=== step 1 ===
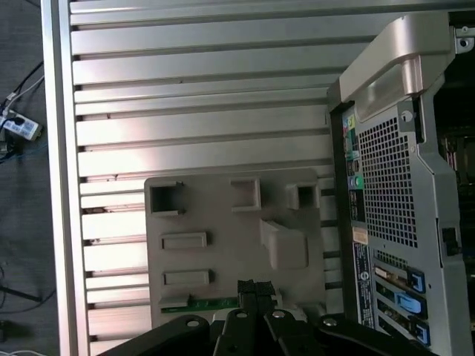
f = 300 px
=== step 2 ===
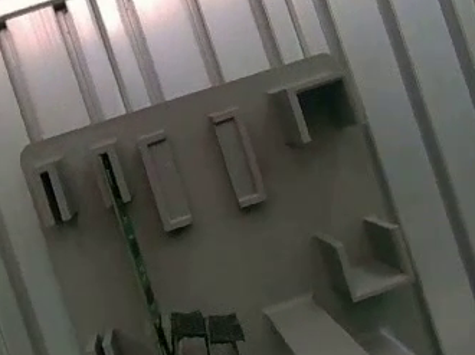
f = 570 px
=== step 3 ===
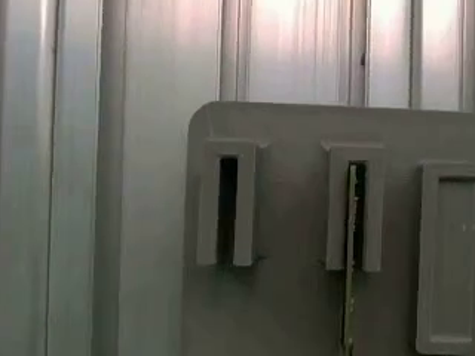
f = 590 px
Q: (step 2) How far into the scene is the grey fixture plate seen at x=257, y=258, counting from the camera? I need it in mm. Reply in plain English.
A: Maybe 365 millimeters.
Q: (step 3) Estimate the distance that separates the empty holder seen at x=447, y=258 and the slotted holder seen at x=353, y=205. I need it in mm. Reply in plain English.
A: Best guess: 37 millimeters.
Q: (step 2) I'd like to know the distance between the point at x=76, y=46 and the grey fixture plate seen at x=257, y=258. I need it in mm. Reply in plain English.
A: I'd say 175 millimeters.
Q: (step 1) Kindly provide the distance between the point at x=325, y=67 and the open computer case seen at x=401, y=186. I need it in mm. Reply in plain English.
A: roughly 204 millimeters
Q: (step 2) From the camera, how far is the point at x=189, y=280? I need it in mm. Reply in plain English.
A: The point at x=189, y=280 sits about 359 millimeters away.
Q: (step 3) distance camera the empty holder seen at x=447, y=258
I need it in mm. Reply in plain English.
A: Maybe 173 millimeters.
